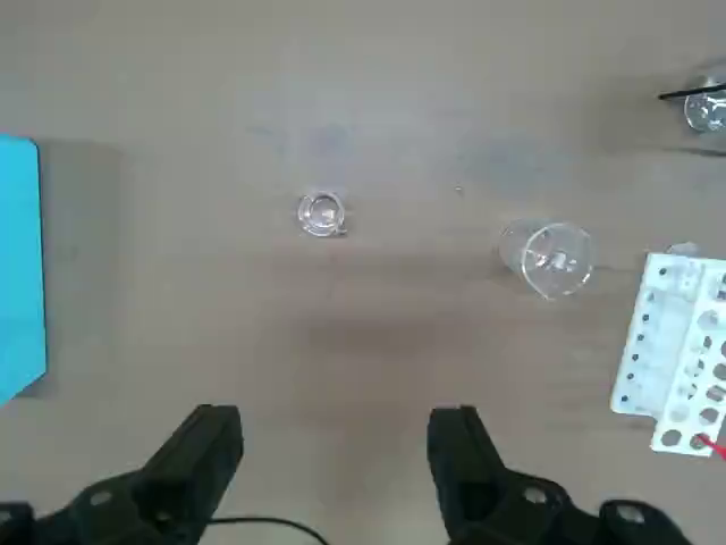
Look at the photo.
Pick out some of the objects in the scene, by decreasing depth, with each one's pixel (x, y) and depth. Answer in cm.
- small glass cup: [320, 214]; 54.1 cm
- blue box: [23, 340]; 52.2 cm
- small glass cup: [556, 259]; 51.3 cm

